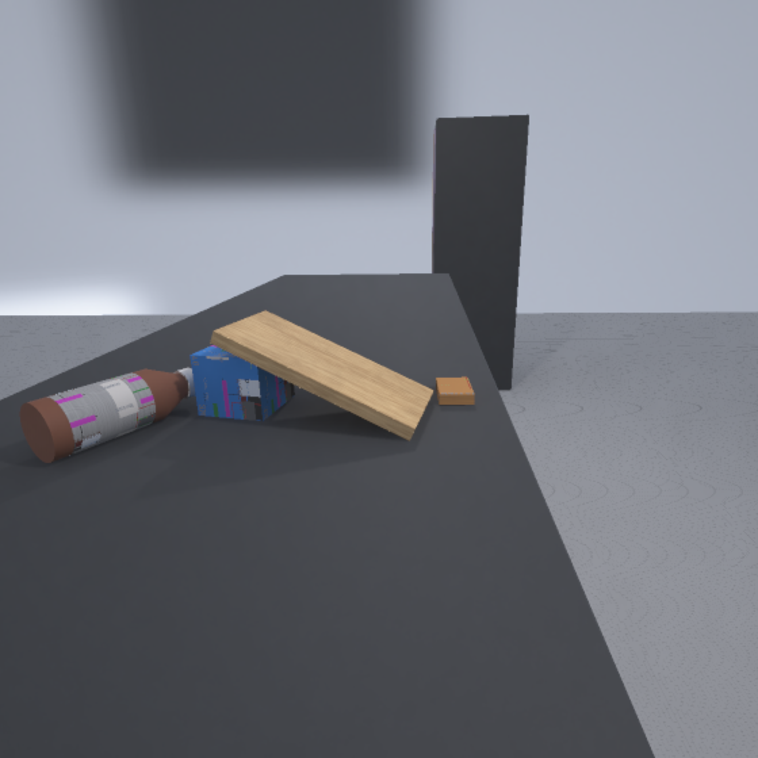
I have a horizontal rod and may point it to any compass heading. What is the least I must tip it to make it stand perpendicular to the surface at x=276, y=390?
0 deg
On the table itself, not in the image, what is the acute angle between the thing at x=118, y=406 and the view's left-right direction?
58 deg
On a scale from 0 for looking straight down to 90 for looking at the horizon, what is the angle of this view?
72 deg
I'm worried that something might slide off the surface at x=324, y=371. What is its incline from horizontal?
23 deg
